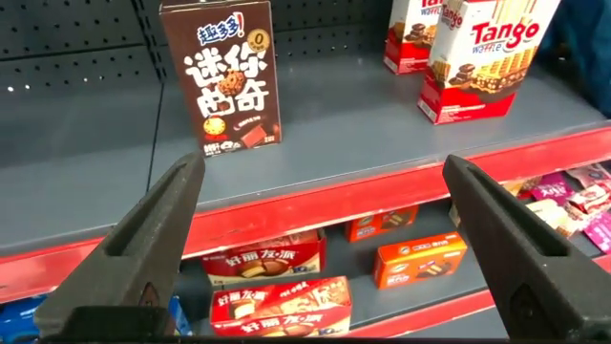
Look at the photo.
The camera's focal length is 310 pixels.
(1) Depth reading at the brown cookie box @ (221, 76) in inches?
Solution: 10.2
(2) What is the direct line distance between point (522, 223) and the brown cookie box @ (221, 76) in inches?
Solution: 9.2
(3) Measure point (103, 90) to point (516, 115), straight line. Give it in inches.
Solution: 20.3
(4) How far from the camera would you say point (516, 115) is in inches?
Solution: 12.8
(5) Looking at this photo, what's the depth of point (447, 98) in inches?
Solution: 11.8
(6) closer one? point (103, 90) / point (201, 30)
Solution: point (201, 30)
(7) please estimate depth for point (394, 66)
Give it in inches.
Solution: 16.0
